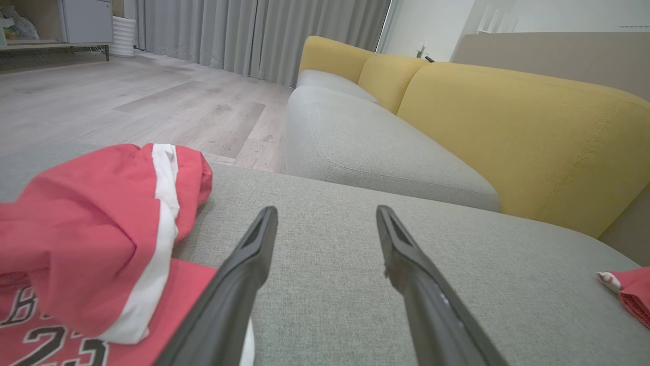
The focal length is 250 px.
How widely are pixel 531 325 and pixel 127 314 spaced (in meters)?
0.300

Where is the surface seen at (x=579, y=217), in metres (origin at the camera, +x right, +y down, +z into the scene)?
(0.689, 0.064, 0.638)

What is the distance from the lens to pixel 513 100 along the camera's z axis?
77.1cm

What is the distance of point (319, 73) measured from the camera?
2.303m

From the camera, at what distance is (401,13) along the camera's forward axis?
2651 mm

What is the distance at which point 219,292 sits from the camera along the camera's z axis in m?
0.065

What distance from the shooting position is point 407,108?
1.472m

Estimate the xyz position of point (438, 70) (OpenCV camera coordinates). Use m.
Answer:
(0.585, -0.634, 1.255)

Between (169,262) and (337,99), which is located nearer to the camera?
(169,262)

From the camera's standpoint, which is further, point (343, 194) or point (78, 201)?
point (343, 194)

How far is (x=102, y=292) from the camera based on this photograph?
0.112 metres

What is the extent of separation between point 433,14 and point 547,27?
94.2cm

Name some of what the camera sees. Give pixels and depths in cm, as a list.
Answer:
- wood floor (126, 96): 150.2 cm

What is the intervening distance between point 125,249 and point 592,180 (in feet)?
2.939

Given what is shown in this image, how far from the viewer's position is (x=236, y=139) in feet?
4.503

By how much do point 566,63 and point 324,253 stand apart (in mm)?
1281

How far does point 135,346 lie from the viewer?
0.378 feet
